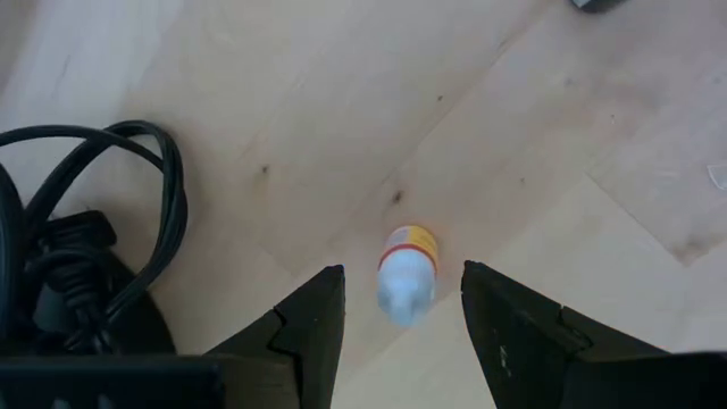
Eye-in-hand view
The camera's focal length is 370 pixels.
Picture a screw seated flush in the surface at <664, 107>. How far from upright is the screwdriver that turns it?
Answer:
0°
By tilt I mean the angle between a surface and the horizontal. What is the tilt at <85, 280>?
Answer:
36°
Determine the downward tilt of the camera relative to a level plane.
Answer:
71°
